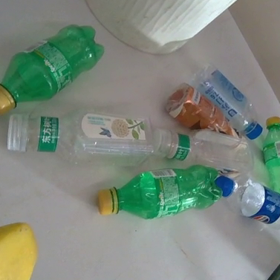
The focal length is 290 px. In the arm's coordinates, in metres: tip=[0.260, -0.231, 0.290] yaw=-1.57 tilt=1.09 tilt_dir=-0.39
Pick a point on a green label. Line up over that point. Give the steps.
Green label: pixel (48, 134)
Going straight down, the gripper lands at: (22, 275)
Error right in the image ≈ -0.013 m (measured in the arm's xy plane; from this camera angle, the point appears right of the landing spot)
Error up in the image ≈ 0.135 m
Image right, in the arm's axes = (cos(yaw), sin(yaw)) = (cos(-1.57), sin(-1.57)) = (0.001, -1.000)
Image up, in the arm's axes = (-sin(yaw), cos(yaw)) = (1.000, 0.001)
Move = error right * image right + error up * image up = -0.013 * (0.001, -1.000) + 0.135 * (1.000, 0.001) = (0.135, 0.013) m
New position = tip + move = (0.260, -0.231) + (0.135, 0.013) = (0.395, -0.218) m
Distance to move = sqrt(0.135^2 + 0.013^2) = 0.136 m
Already lined up (within 0.02 m)? 0.136 >= 0.02, so no
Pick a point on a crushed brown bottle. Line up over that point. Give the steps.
Crushed brown bottle: pixel (194, 107)
Going straight down, the gripper lands at: (22, 275)
Error right in the image ≈ 0.175 m
Error up in the image ≈ 0.229 m
Image right, in the arm's axes = (cos(yaw), sin(yaw)) = (cos(-1.57), sin(-1.57)) = (0.001, -1.000)
Image up, in the arm's axes = (-sin(yaw), cos(yaw)) = (1.000, 0.001)
Move = error right * image right + error up * image up = 0.175 * (0.001, -1.000) + 0.229 * (1.000, 0.001) = (0.229, -0.175) m
New position = tip + move = (0.260, -0.231) + (0.229, -0.175) = (0.489, -0.406) m
Distance to move = sqrt(0.229^2 + (-0.175)^2) = 0.288 m
Already lined up (within 0.02 m)? 0.288 >= 0.02, so no
